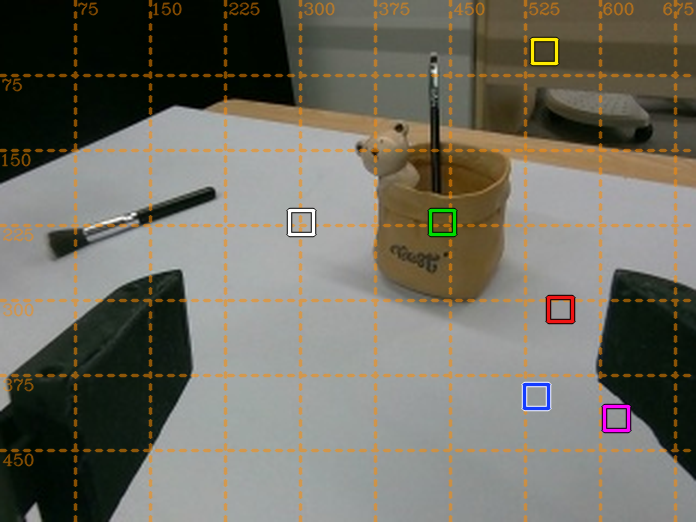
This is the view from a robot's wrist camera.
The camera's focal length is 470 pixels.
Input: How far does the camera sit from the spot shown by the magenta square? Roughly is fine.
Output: 22 centimeters
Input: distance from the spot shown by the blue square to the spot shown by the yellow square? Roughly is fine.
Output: 138 centimeters
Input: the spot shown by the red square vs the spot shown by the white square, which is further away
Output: the spot shown by the white square
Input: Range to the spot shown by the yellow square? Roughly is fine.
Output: 134 centimeters
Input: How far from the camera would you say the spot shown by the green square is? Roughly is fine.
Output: 26 centimeters
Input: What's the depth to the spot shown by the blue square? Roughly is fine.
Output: 23 centimeters
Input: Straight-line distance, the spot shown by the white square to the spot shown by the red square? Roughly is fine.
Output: 21 centimeters
